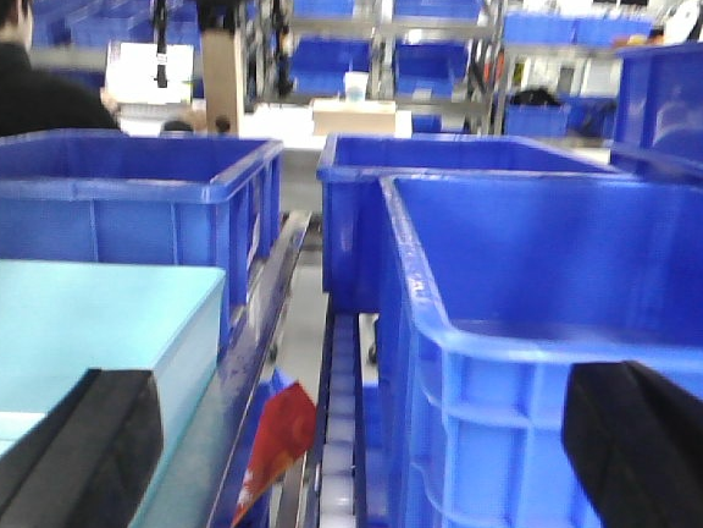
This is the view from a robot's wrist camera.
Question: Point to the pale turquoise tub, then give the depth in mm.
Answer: (x=73, y=320), 453 mm

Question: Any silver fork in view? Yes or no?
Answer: no

